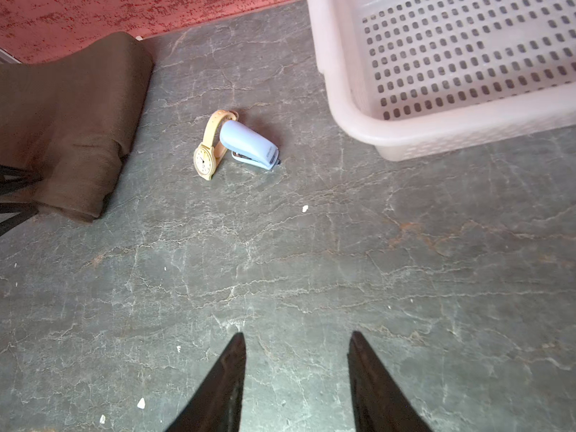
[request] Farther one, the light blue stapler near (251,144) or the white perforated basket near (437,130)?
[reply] The light blue stapler.
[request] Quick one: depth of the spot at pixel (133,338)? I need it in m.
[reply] Approximately 0.267 metres.
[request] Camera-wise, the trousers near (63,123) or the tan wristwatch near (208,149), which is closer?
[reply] The tan wristwatch.
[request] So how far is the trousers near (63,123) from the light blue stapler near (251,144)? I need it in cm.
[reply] Approximately 30.3 centimetres.
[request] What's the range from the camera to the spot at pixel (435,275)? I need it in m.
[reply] Approximately 0.197 metres.
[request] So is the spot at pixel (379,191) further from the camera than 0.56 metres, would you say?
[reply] No.
